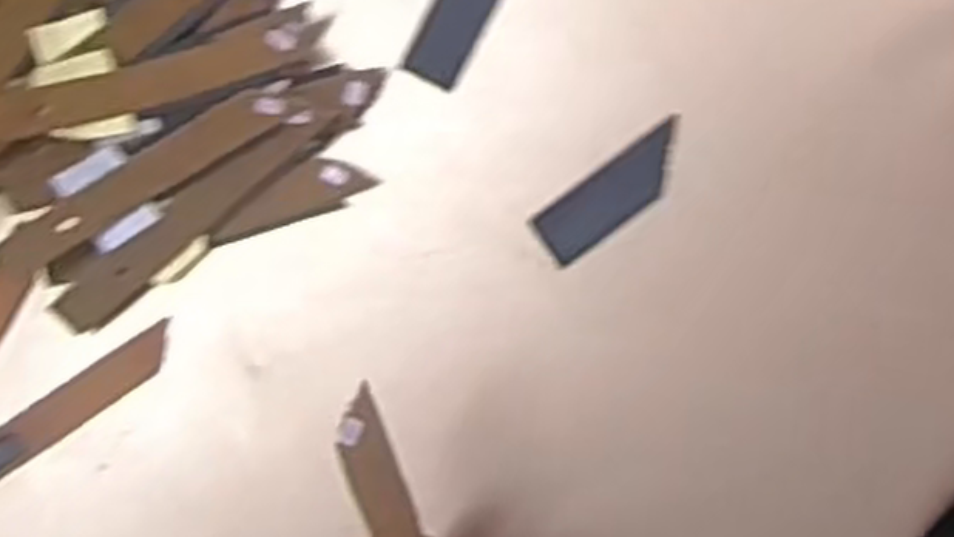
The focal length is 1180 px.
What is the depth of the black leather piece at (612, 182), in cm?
43.9
